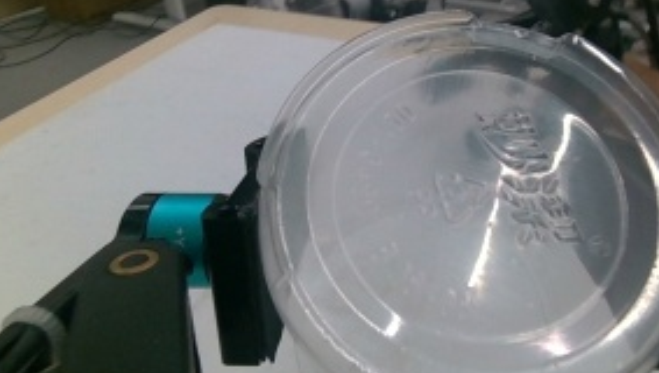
Of pixel (96,169) and pixel (157,57), the camera is farther from pixel (157,57).
From the viewpoint of this photo, pixel (210,250) is 88 millimeters away.
From the lens, pixel (164,278) is about 72 millimeters away.
From where the picture was taken, pixel (285,287) is about 81 millimeters away.
Pixel (471,238) and pixel (164,278) are 47 millimeters apart.
A straight line from pixel (285,287) to pixel (157,57) would be 591 millimeters long.
